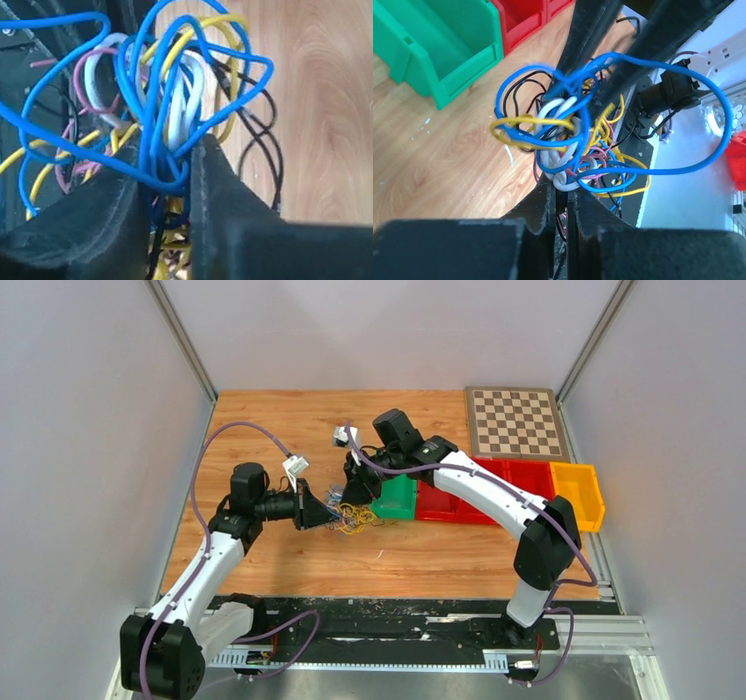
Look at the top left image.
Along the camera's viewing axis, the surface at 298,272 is 3.3 centimeters out.
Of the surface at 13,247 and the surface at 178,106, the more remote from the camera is the surface at 178,106.
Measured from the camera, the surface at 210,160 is 11.7 centimeters away.
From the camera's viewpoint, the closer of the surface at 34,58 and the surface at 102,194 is the surface at 102,194.
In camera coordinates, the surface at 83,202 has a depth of 9.3 centimeters.
